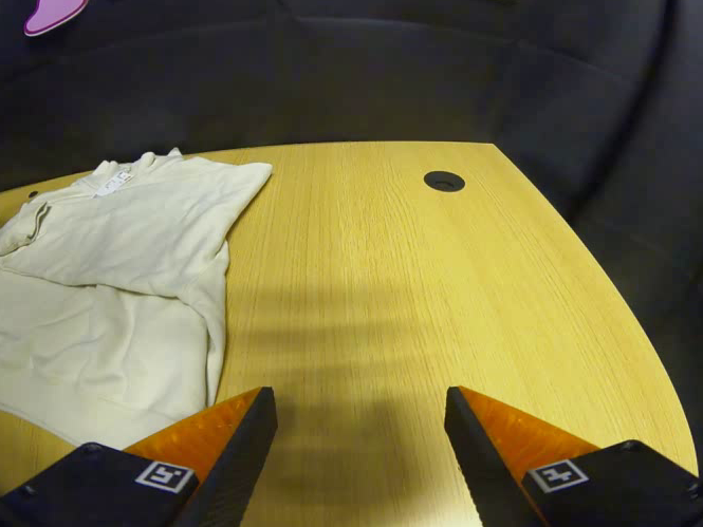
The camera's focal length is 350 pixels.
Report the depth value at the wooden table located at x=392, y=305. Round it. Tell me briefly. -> That's 28 cm.
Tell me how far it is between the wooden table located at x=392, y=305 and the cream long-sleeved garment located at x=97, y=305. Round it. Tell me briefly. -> That's roughly 28 cm.
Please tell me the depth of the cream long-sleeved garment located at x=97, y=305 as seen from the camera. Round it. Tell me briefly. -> It's roughly 25 cm from the lens.
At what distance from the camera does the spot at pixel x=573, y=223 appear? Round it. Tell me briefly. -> About 56 cm.
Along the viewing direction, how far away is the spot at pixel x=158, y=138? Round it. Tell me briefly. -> 44 cm.
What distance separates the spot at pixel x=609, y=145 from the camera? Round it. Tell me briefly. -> Roughly 44 cm.
